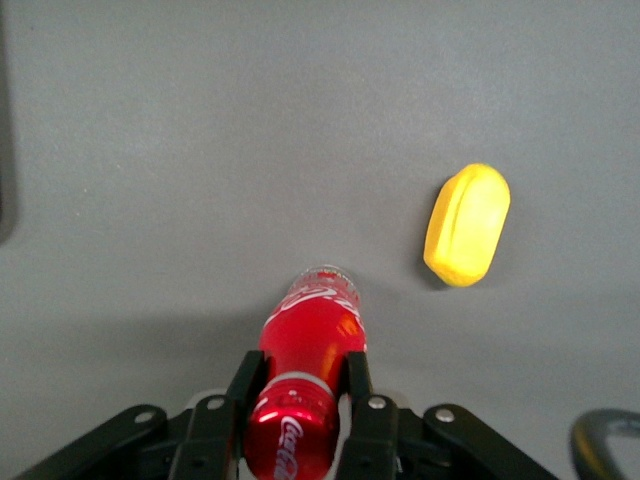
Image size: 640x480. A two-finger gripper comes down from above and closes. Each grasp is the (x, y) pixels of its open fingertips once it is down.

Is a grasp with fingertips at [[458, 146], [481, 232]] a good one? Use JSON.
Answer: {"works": false, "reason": "finger_hits_object"}

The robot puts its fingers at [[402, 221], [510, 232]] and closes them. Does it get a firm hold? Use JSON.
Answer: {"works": true}

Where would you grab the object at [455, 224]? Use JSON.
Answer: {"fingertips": [[404, 211], [509, 241]]}

